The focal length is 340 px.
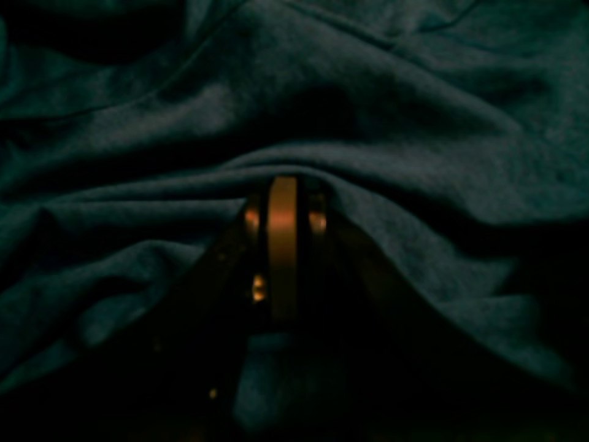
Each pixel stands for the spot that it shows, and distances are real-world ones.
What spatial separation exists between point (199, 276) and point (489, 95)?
10.2 centimetres

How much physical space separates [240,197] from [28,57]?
103 mm

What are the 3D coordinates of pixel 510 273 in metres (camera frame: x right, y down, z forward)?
(0.065, 0.016, 0.100)

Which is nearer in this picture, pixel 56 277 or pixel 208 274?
pixel 208 274

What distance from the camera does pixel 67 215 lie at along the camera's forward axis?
0.341ft

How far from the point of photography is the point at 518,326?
9.4 centimetres

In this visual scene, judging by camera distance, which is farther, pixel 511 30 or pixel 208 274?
pixel 511 30

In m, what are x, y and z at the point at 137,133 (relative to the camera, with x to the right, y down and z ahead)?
(-0.052, -0.029, 0.111)

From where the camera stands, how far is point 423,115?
0.332ft

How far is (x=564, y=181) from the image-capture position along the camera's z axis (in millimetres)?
99

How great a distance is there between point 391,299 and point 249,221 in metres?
0.04

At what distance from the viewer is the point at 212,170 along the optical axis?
0.368 ft

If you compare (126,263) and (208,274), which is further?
(126,263)

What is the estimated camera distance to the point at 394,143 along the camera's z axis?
0.11 metres

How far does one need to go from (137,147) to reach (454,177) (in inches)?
3.99

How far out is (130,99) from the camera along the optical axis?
4.67 inches

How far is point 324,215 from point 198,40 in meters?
0.07

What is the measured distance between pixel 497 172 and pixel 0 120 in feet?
0.56

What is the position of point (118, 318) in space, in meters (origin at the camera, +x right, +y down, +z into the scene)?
(-0.054, 0.030, 0.102)

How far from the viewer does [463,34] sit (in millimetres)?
110

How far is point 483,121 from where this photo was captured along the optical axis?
9.9 cm
